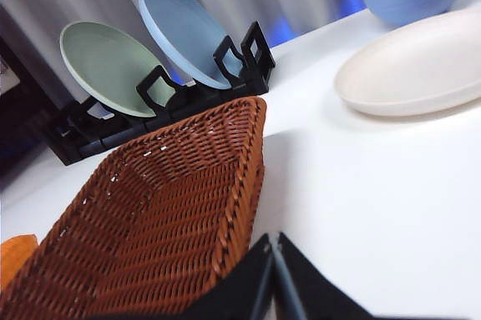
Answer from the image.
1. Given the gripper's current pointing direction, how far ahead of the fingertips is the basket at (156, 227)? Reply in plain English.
Along where the gripper points, the separation between its tips and the basket at (156, 227) is 21 centimeters.
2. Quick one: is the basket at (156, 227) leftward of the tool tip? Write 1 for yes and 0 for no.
1
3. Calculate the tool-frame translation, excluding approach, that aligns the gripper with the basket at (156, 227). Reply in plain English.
Aligning the claw with the basket at (156, 227) in the gripper's frame takes 11 centimeters left and 11 centimeters down.
